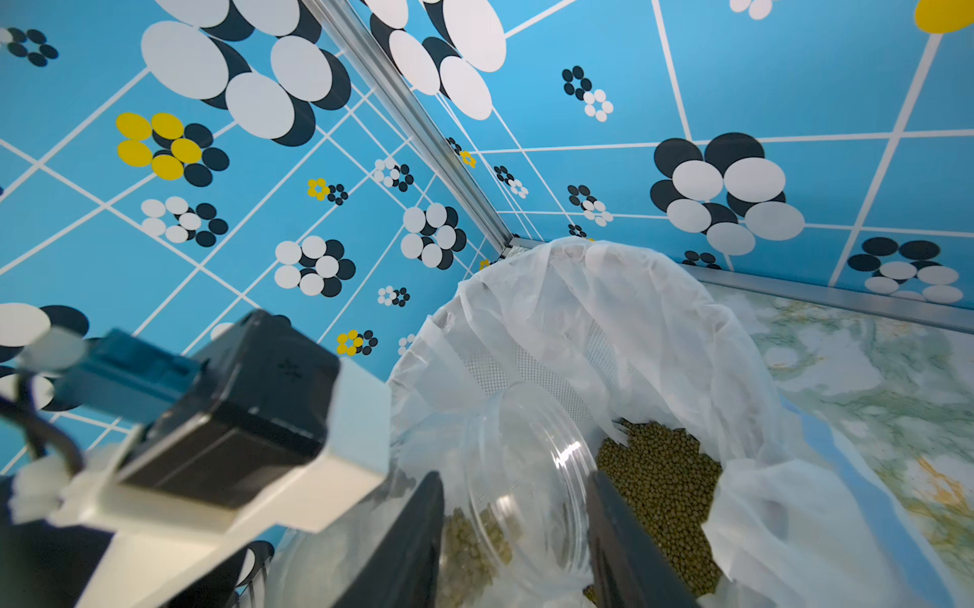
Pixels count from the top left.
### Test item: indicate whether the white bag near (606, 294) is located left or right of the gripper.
Right.

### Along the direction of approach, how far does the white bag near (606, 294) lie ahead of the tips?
Approximately 15.3 cm.

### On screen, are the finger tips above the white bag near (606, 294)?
No.

